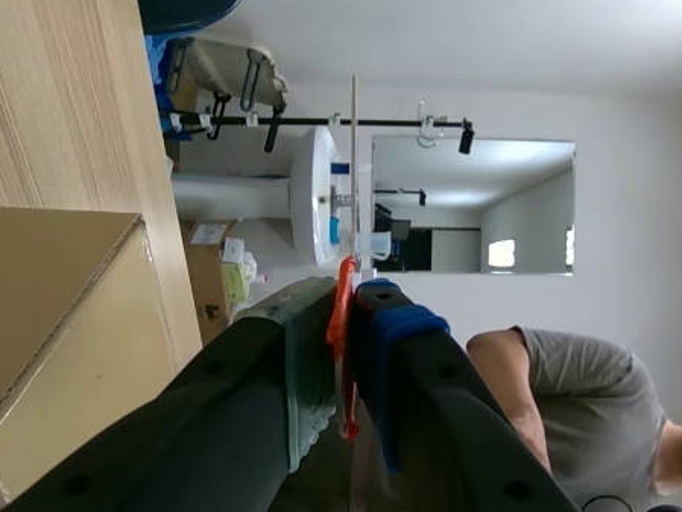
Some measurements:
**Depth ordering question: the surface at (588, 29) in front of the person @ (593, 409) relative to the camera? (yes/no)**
no

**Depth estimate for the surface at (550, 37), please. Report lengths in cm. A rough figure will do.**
194 centimetres

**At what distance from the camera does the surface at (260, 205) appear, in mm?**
2373 millimetres

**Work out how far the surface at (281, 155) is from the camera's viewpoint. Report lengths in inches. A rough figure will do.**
97 inches

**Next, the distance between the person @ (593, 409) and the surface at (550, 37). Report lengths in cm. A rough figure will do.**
143 centimetres

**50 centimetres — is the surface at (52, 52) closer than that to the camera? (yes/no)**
yes

